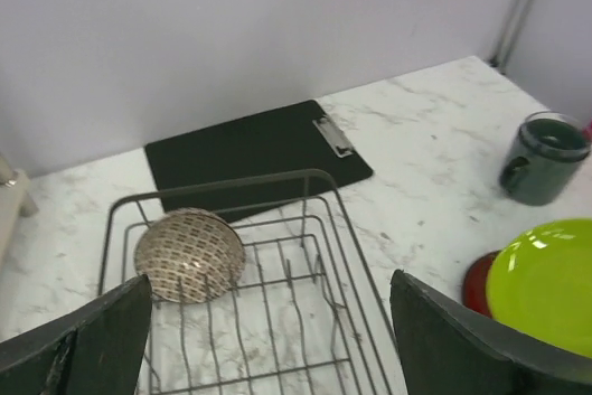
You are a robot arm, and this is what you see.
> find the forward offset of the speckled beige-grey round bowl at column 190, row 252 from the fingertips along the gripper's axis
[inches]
Estimated 8.1 in.
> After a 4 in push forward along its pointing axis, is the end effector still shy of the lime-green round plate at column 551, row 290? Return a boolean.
True
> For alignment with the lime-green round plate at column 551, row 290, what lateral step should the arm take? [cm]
Best guess: 27.3 cm to the right.
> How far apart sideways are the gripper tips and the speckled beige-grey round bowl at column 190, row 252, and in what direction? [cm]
Estimate: 8.9 cm to the left.
